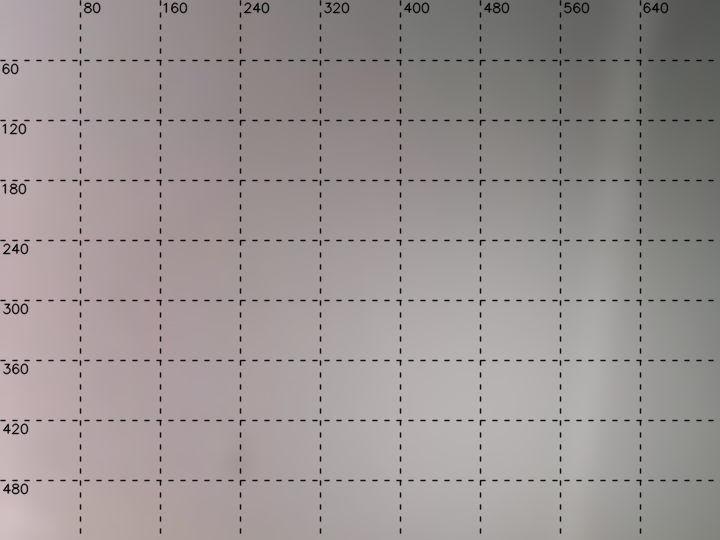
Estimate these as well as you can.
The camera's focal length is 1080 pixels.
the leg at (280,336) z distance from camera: 4.3 centimetres
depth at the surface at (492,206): 4.2 centimetres
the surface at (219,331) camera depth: 4.3 centimetres
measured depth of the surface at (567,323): 4.5 centimetres
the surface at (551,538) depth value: 4.9 centimetres
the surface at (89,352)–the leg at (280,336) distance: 0.8 centimetres
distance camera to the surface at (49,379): 4.6 centimetres
